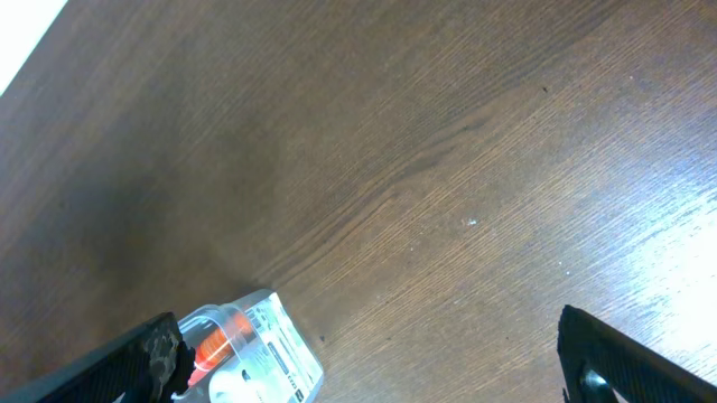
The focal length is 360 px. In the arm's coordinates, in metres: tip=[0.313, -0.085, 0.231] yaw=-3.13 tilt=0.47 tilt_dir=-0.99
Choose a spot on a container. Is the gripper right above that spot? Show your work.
Container: at (258, 367)
Where the gripper would land: (426, 229)
Error right in the image ~ -0.122 m
Error up in the image ~ -0.106 m
Image right, in the arm's axes = (cos(yaw), sin(yaw)) = (cos(-3.13), sin(-3.13)) = (-1.000, -0.012)
Image up, in the arm's axes = (-sin(yaw), cos(yaw)) = (0.012, -1.000)
Move = error right * image right + error up * image up = -0.122 * (-1.000, -0.012) + (-0.106) * (0.012, -1.000) = (0.121, 0.107) m
Goal = tip + move = (0.313, -0.085) + (0.121, 0.107) = (0.434, 0.022) m
Length of the move = sqrt(0.121**2 + 0.107**2) = 0.162 m
Lined up (within 0.02 m)? 0.162 >= 0.02, so no
